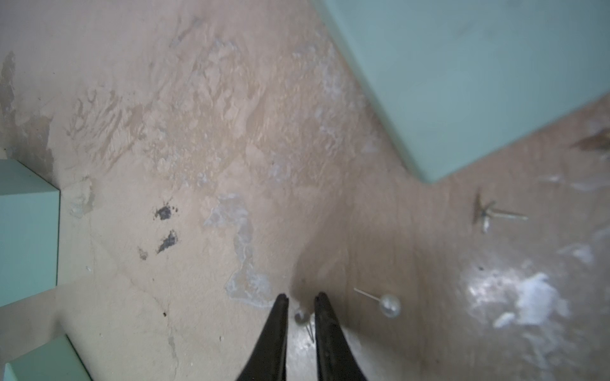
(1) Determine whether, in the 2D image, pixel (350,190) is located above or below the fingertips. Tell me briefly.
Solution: Pixel (350,190) appears above the fingertips in the 2D image.
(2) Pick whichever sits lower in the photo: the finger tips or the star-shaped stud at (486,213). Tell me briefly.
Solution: The finger tips are lower in the photo.
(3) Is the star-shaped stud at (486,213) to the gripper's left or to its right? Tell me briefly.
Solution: To reach the star-shaped stud at (486,213), the hand has to go right.
